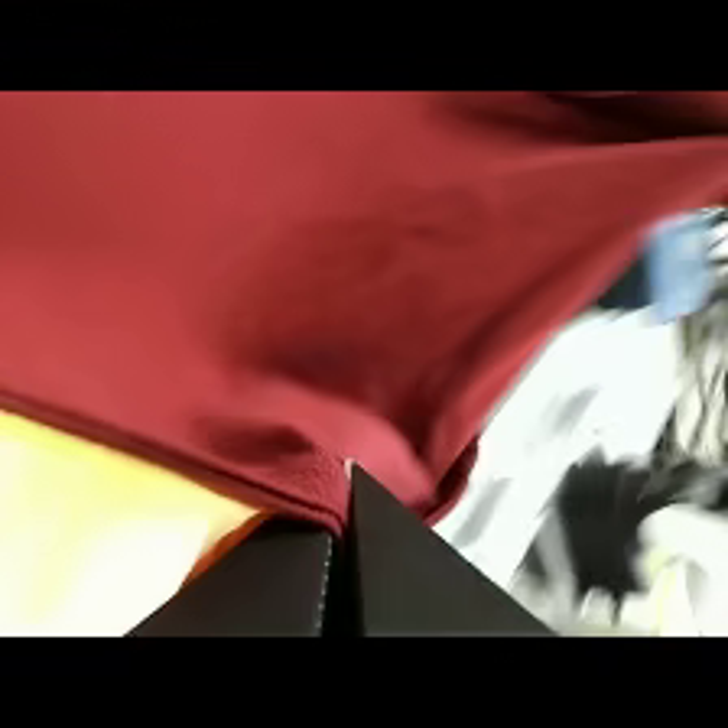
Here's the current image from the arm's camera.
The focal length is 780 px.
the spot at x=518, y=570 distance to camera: 0.709 m
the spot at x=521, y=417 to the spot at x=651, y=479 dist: 0.162 m
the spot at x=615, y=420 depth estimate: 0.962 m
